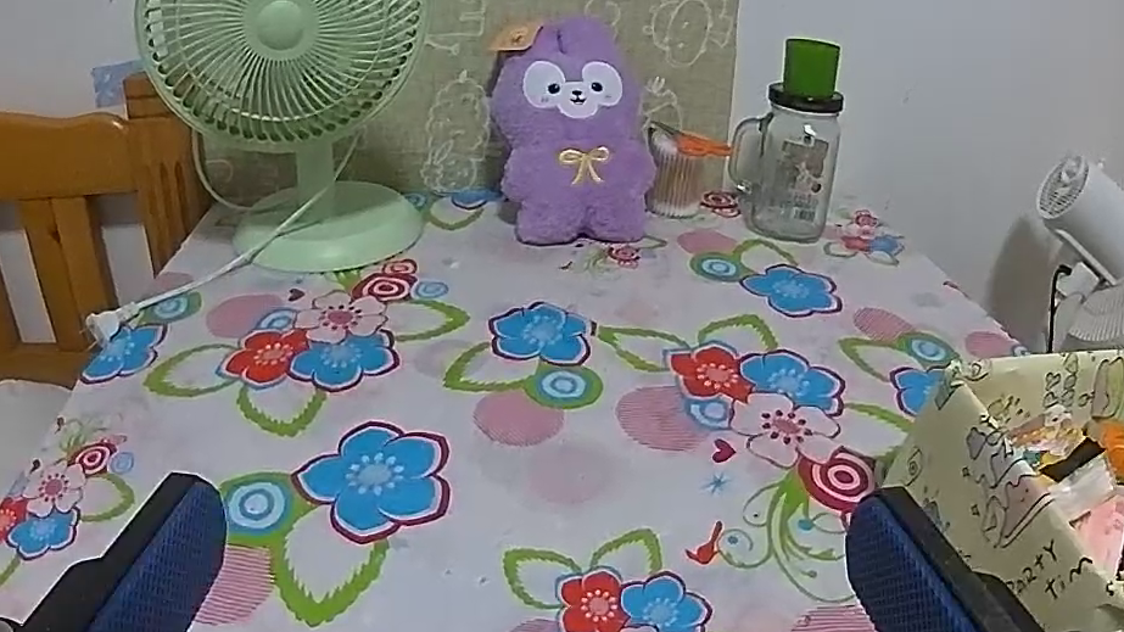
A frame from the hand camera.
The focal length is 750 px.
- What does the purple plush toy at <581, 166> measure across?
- Roughly 0.123 m.
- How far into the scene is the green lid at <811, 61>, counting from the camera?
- Roughly 0.636 m.
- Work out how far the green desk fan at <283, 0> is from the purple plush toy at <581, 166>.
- Straight line: 0.297 m.
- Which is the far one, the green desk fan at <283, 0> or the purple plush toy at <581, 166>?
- The farther one is the purple plush toy.
